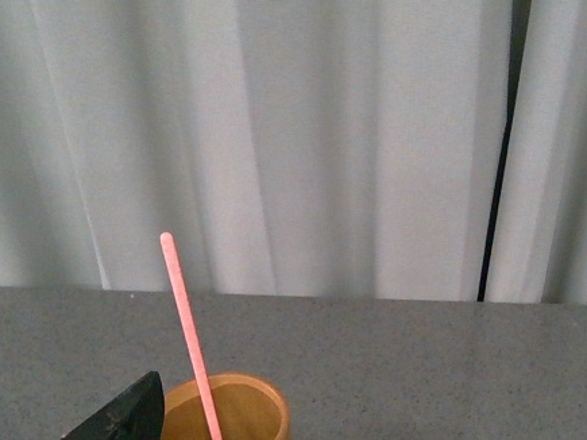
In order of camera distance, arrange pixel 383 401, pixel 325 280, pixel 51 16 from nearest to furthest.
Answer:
pixel 383 401
pixel 51 16
pixel 325 280

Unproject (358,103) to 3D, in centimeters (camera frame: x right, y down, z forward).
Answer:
(6.7, -11.8, 55.5)

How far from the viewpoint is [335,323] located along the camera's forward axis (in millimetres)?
577

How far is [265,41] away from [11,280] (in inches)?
17.73

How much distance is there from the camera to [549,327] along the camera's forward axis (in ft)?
1.801

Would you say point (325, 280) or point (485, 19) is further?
point (325, 280)

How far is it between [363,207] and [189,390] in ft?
1.119

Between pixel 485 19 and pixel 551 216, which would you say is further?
pixel 551 216

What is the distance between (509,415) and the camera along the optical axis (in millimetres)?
440

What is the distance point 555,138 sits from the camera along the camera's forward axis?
508 mm

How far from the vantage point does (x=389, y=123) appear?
53.0 centimetres

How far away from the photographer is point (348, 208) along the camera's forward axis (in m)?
0.608

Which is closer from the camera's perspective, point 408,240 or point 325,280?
point 408,240

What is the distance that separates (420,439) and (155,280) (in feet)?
1.242

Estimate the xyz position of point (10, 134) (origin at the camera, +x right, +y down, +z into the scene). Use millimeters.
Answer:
(-319, -95, 637)

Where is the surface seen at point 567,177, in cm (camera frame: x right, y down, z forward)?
(28.6, -4.5, 54.7)

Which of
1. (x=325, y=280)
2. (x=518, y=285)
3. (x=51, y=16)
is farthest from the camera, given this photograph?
(x=325, y=280)

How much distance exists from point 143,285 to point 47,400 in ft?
0.642

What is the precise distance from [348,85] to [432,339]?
272 millimetres

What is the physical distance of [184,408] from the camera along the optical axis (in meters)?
0.310

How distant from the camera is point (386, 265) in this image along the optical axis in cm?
60.3

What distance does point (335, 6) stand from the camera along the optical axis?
513 millimetres

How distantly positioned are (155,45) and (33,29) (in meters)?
0.113
